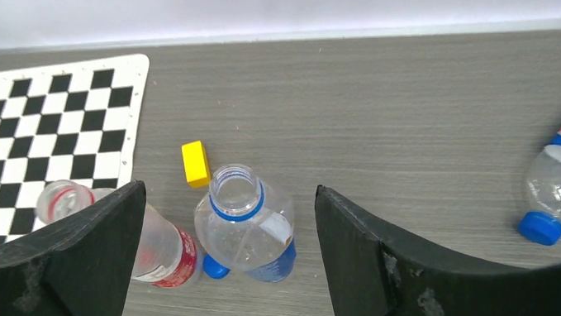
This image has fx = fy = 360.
Q1. If the robot grabbed at the view's centre and missed the blue cap @ (540,227), which way should the next attempt move, right or left?
A1. right

Q2. With columns numbered from the left edge, is the column shift that would bring the blue-labelled bottle @ (555,174) to the centre positive or negative?
A2. negative

Q3. Would pulling the blue-labelled bottle @ (555,174) to the right bring it closer to the centre of the photo?
A3. no

Q4. Relative to the gripper in the camera image, which side does the blue cap @ (540,227) leave unoccupied, left or right?
A4. left

